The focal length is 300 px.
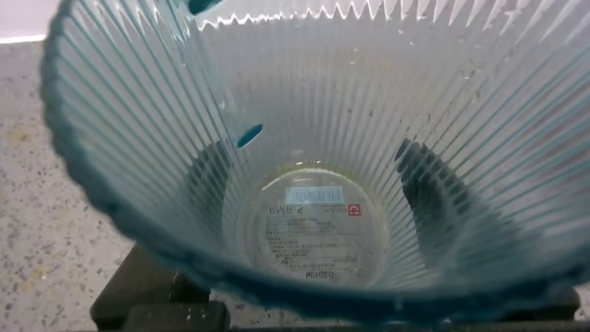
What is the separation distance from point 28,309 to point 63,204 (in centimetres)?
5.6

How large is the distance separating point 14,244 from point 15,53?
0.167 meters

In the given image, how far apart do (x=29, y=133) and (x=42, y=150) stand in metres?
0.020

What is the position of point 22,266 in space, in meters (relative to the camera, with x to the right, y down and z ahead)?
(-0.142, 0.054, 0.157)

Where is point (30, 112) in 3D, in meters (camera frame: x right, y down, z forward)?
(-0.182, -0.037, 0.208)

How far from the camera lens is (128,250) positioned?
160 millimetres

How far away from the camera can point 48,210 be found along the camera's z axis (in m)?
0.173

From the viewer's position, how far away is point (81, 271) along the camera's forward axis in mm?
156

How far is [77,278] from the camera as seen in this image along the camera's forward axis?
15.4 centimetres

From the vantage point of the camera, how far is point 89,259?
0.159 metres

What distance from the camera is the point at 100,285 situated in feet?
0.500

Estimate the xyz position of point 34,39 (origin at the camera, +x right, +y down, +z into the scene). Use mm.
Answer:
(-210, -103, 243)

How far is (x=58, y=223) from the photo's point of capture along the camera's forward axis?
169mm

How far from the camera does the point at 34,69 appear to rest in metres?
0.228

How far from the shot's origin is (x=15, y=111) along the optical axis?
209 mm

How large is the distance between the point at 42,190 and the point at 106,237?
0.184 ft
